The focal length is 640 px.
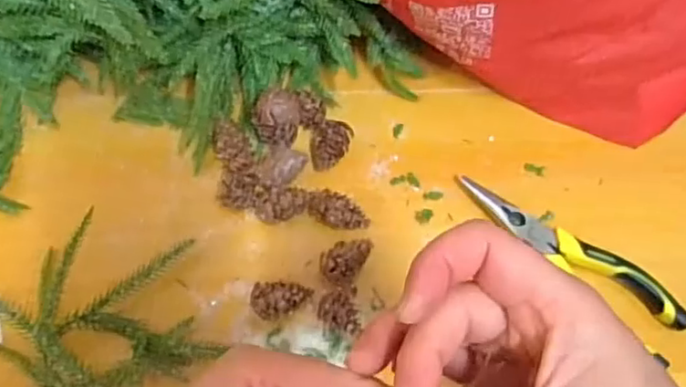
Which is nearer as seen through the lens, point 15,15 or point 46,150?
point 15,15

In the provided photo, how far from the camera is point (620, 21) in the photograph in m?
0.376

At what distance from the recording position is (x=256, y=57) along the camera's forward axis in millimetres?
415

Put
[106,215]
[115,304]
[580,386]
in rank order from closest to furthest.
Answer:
[580,386]
[115,304]
[106,215]

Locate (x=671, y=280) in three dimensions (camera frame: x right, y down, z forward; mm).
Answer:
(211, 56, 410)

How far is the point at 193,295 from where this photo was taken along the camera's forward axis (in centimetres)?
38.8

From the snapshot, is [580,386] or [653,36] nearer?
[580,386]

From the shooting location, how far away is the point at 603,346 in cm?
19.7

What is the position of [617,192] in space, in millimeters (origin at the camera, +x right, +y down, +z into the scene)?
(187, -1, 436)

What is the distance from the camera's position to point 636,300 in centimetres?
39.8

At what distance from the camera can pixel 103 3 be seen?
13.80 inches

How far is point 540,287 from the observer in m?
0.202

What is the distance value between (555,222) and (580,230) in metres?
0.018

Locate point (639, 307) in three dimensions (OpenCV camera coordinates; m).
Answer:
(0.185, 0.071, 0.398)

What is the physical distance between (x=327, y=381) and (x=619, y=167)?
31.8 cm

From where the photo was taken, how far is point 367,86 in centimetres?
45.4

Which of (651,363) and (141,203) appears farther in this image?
(141,203)

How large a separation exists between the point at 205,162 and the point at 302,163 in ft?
0.215

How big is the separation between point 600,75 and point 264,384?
30.4 centimetres

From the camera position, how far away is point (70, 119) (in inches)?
16.94

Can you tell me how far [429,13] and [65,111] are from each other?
0.250m

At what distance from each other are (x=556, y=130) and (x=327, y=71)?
6.66 inches

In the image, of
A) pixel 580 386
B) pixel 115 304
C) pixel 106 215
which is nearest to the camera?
pixel 580 386
